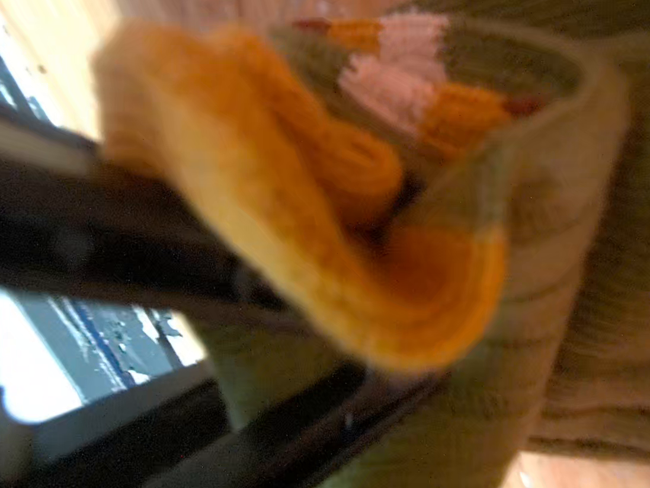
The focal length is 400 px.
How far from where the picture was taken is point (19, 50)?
0.134m

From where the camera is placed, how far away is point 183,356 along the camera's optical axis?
0.179m

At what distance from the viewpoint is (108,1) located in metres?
0.104

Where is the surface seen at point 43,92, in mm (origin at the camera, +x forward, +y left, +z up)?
(138, 86, 45)

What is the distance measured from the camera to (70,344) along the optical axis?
0.228m

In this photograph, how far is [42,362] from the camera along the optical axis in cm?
25.9

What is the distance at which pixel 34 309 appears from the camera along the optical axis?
9.05 inches

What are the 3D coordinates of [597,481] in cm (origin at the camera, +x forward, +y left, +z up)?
(9.0, -6.6, -5.4)

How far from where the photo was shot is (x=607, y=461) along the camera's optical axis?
0.283 feet

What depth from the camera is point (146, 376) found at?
206 millimetres

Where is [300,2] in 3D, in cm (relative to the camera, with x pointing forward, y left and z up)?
(7.7, 0.5, 4.5)

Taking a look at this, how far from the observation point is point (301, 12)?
77 mm
